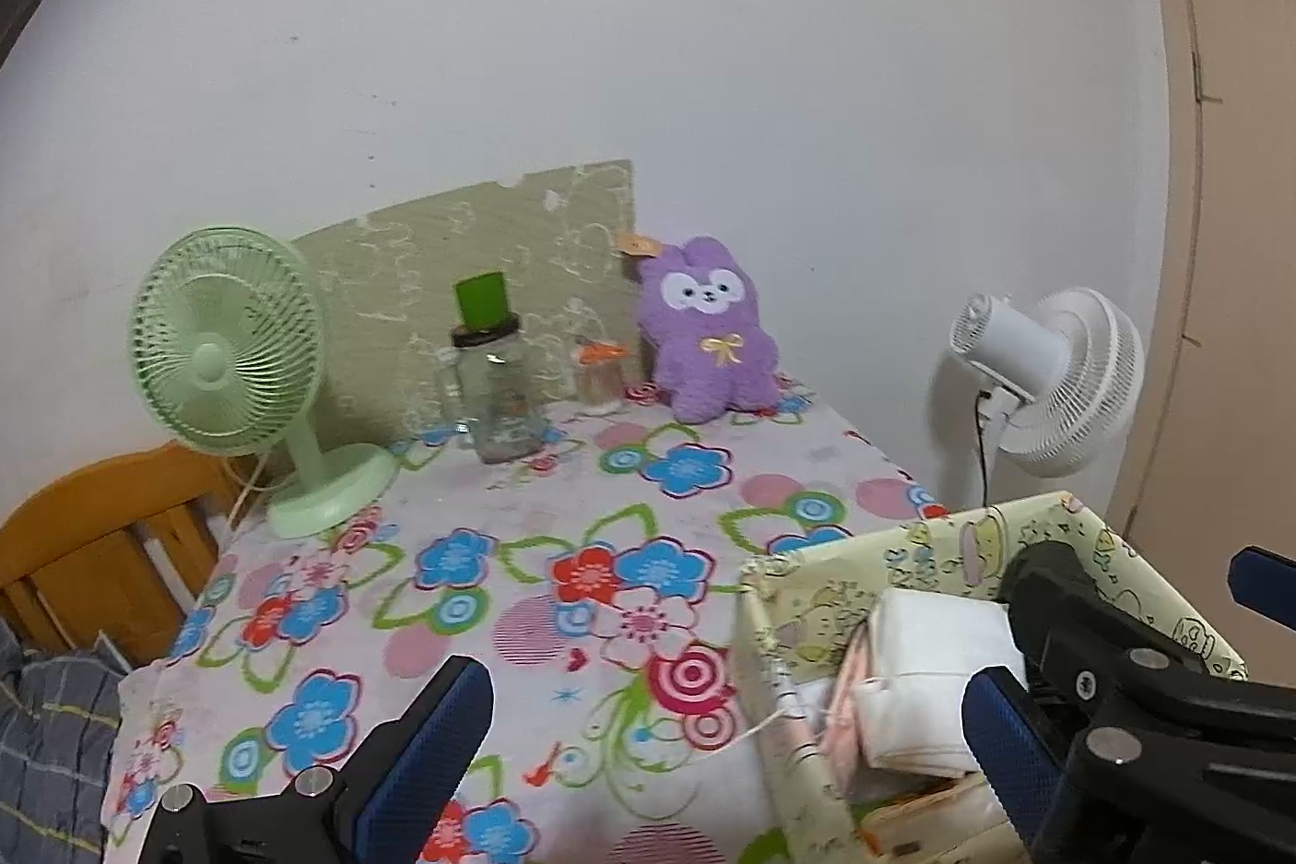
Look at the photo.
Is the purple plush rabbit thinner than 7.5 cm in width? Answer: no
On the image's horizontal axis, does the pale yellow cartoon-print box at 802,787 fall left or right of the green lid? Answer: right
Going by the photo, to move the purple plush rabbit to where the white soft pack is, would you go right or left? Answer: right
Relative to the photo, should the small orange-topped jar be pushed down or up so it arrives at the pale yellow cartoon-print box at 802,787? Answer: down
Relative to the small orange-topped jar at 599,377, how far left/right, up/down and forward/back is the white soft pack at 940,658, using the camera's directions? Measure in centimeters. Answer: 22 to the right, then 20 down, then 39 back
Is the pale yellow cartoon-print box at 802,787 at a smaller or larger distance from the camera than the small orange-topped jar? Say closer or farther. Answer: closer
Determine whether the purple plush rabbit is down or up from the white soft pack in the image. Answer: up
